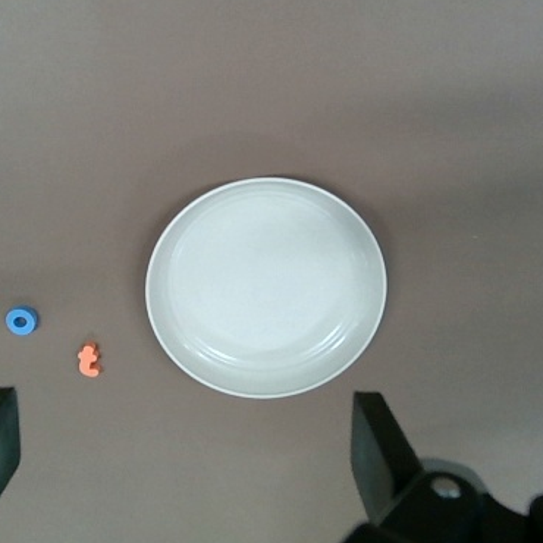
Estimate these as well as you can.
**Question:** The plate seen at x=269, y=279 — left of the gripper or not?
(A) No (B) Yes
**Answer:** (A)

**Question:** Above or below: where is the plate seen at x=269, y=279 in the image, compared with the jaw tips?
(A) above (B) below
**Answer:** (A)

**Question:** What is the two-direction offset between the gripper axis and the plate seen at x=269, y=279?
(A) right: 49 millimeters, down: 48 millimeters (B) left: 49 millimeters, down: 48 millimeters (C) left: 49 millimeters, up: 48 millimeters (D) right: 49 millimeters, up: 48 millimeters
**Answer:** (A)

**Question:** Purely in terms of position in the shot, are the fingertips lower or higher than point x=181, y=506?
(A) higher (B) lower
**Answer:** (A)

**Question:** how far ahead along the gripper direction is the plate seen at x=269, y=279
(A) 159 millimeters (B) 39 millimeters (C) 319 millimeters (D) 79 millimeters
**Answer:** (C)

